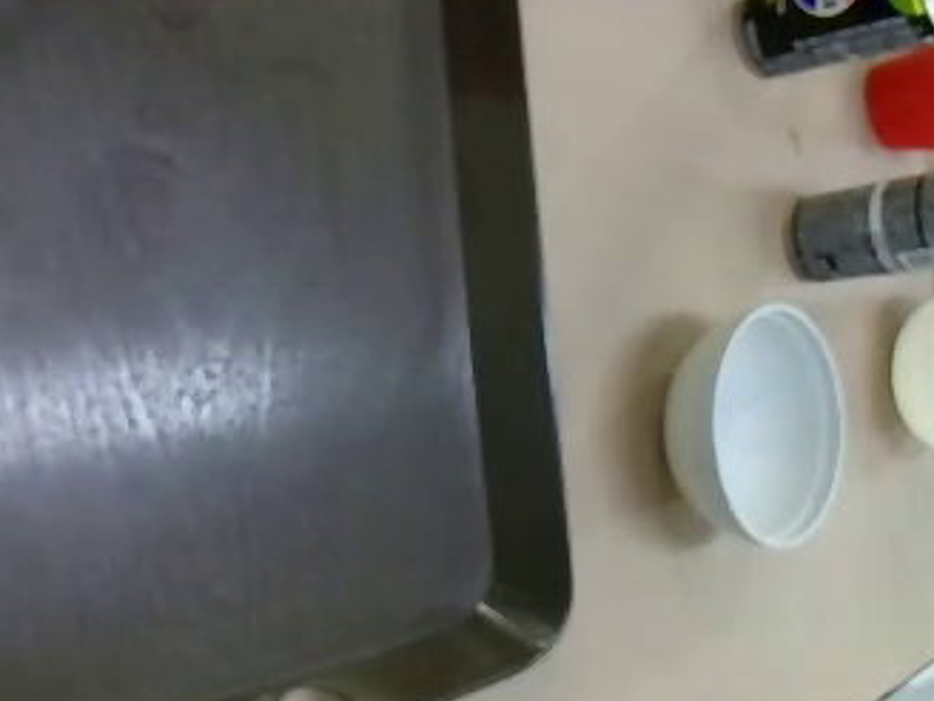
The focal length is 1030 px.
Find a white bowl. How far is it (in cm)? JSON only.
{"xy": [756, 394], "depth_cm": 51.1}
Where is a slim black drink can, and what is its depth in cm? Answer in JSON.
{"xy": [884, 4], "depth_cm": 46.3}
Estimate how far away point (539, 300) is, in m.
0.386
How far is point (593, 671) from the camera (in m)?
0.444
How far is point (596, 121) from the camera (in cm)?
44.4
